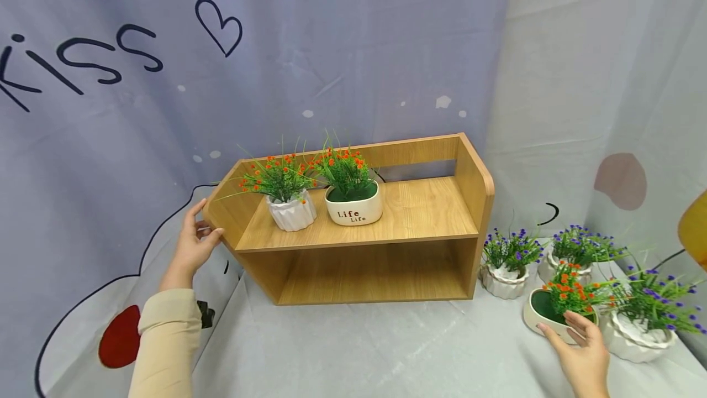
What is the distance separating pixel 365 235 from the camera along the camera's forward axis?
0.527 m

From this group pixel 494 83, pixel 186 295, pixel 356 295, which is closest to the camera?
pixel 186 295

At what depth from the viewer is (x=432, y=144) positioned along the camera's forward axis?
56.6 centimetres

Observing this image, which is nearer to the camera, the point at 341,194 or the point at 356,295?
the point at 341,194

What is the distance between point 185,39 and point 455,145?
1.860ft

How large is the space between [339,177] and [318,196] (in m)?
0.165

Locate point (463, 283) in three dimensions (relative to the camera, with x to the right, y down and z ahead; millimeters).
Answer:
(261, 226, 662)

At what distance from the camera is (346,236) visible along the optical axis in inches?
20.98

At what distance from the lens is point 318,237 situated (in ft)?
1.791

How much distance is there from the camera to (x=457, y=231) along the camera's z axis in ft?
1.622

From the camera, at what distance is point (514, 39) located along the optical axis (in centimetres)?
46.0

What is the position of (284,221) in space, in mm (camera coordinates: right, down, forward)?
(-149, 47, 549)

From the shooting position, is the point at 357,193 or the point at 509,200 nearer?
the point at 357,193

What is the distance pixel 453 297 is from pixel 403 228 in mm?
277

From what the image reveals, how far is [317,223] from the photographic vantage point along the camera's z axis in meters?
0.584

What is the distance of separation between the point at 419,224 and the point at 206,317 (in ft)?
1.313

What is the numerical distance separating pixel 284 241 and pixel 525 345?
546 millimetres

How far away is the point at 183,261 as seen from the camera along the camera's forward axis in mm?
429

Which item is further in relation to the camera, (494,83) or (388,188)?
(388,188)

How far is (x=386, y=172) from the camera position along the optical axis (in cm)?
63.8

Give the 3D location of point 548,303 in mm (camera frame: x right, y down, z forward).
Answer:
(398, 238, 564)

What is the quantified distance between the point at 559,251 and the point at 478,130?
357 mm

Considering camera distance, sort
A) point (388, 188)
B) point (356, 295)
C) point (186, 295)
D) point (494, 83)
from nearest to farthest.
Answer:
point (186, 295)
point (494, 83)
point (388, 188)
point (356, 295)
